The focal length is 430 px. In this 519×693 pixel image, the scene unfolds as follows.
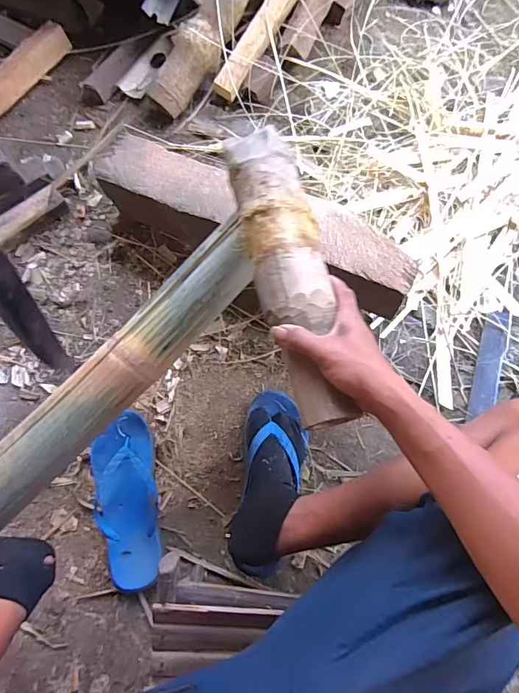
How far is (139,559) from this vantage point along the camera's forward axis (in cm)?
69.4

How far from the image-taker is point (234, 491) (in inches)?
28.42

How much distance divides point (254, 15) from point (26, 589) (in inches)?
44.19

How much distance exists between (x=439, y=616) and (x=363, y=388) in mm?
187

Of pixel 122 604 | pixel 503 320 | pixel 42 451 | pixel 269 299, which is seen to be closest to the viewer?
pixel 269 299

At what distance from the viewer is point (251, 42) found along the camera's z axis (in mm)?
906

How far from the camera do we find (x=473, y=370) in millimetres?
742

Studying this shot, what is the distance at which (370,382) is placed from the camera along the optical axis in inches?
15.20

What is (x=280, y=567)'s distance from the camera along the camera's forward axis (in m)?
0.685

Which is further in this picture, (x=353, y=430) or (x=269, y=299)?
(x=353, y=430)

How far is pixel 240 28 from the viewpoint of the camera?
3.038 feet

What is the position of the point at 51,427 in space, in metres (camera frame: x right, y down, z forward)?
(-0.254, 0.097, 0.537)

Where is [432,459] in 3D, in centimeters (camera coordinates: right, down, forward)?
(14.5, 9.3, 35.8)

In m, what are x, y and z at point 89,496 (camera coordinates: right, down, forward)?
(-0.287, 0.252, 0.750)

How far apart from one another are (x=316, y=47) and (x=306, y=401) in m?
0.916

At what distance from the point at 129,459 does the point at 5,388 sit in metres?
0.289

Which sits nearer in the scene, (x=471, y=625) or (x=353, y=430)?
(x=471, y=625)

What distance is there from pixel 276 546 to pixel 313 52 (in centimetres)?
101.3

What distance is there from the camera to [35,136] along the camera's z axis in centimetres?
98.4

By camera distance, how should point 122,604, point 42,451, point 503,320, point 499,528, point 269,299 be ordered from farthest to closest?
point 503,320
point 122,604
point 42,451
point 269,299
point 499,528

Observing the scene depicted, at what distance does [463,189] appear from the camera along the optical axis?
2.682ft

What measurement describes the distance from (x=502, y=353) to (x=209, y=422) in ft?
1.746

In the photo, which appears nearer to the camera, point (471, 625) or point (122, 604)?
point (471, 625)
